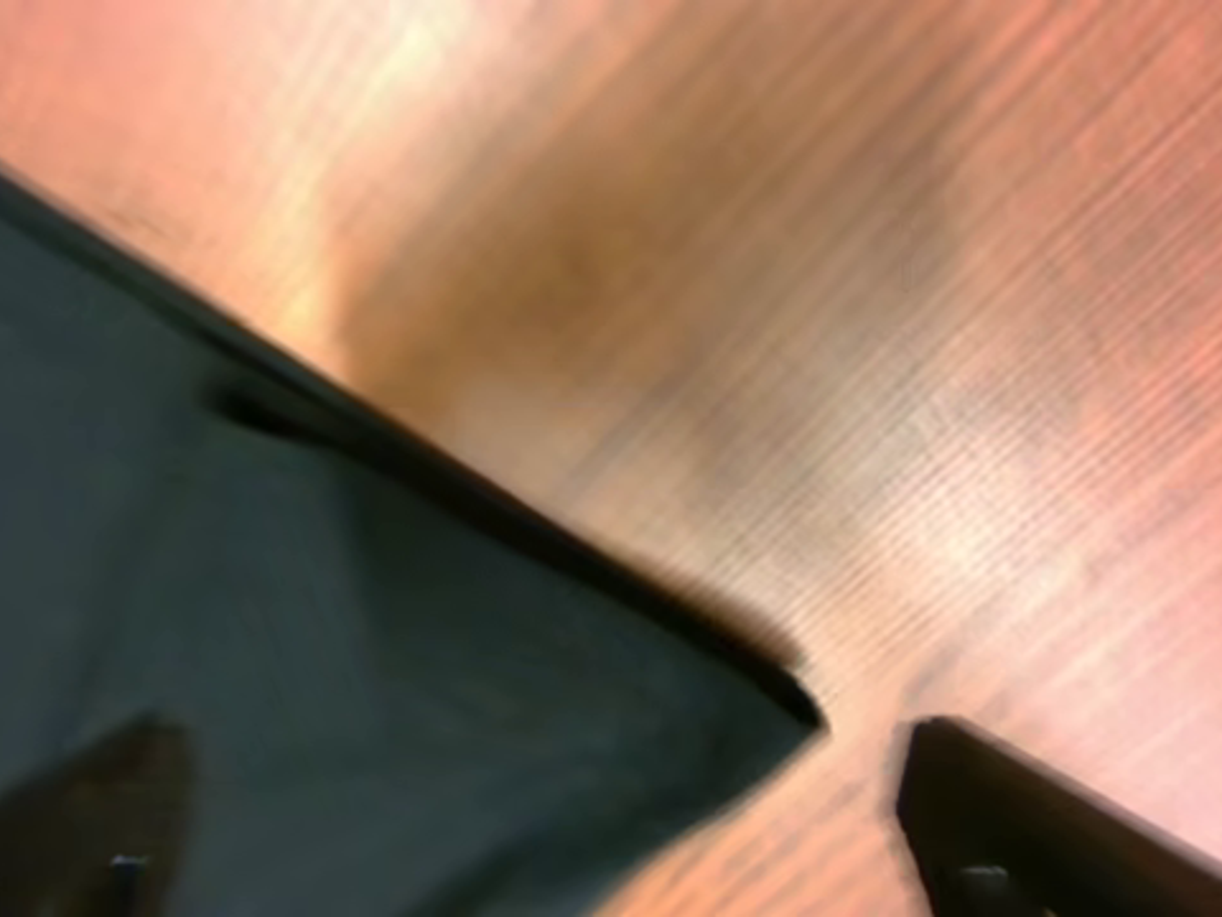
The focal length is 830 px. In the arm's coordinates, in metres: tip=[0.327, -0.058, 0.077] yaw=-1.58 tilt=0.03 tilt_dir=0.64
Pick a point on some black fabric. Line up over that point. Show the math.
Black fabric: at (85, 526)
Going straight down, the gripper lands at: (555, 466)
Offset right in the picture ≈ -0.105 m
Offset up in the picture ≈ -0.017 m
Picture right, in the arm's axes = (cos(yaw), sin(yaw)) = (cos(-1.58), sin(-1.58)) = (-0.009, -1.000)
Picture up, in the arm's axes = (-sin(yaw), cos(yaw)) = (1.000, -0.009)
Move = offset right × picture right + offset up × picture up = -0.105 × (-0.009, -1.000) + (-0.017) × (1.000, -0.009) = (-0.016, 0.105) m
New position = tip + move = (0.327, -0.058) + (-0.016, 0.105) = (0.311, 0.047) m
Distance to move = √((-0.016)² + 0.105²) = 0.106 m
Already lined up (within 0.02 m)? 0.106 ≥ 0.02, so no
